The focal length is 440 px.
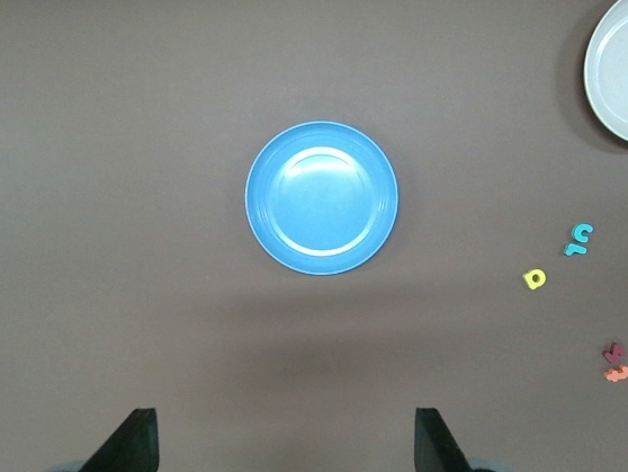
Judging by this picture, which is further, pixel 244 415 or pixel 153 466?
pixel 244 415

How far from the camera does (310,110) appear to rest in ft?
1.907

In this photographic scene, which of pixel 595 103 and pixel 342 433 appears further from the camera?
pixel 342 433

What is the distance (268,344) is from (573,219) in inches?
17.68

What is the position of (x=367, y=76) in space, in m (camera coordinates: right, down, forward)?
(0.069, -0.207, 0.574)

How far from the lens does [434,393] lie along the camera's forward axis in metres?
0.609

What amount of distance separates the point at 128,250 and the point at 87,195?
0.094m

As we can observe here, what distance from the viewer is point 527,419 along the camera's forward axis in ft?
1.996

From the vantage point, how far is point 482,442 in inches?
24.16

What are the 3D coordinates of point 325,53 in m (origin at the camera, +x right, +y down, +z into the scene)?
(0.015, -0.236, 0.573)

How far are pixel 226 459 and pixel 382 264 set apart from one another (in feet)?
1.208

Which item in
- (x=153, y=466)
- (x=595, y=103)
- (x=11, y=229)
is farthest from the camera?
(x=11, y=229)

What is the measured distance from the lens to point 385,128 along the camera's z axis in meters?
0.580

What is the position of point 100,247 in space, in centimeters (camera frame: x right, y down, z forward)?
(-29.9, 1.6, 60.9)

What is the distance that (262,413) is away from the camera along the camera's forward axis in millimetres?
622

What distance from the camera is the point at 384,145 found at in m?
0.582

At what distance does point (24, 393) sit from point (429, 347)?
1.957ft

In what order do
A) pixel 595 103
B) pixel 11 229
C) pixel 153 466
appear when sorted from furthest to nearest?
1. pixel 11 229
2. pixel 595 103
3. pixel 153 466

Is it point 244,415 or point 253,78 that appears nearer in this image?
point 253,78

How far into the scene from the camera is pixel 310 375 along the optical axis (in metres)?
0.614

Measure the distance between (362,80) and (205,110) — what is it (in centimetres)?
21.2

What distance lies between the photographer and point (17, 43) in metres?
0.587

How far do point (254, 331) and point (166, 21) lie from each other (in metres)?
0.430
